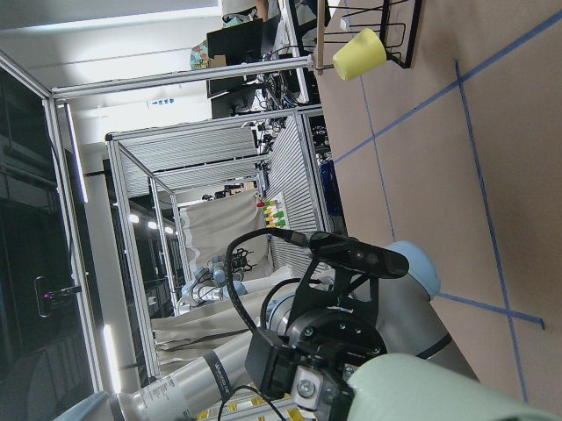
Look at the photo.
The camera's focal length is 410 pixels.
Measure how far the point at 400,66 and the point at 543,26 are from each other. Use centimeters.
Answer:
around 36.4 centimeters
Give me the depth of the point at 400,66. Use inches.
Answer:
around 33.7 inches
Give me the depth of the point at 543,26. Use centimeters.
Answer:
around 50.6 centimeters
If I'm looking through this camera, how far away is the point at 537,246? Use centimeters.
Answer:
around 58.9 centimeters
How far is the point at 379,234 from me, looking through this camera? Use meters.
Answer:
around 1.176 meters
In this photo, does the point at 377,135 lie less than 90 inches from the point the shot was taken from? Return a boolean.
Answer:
true
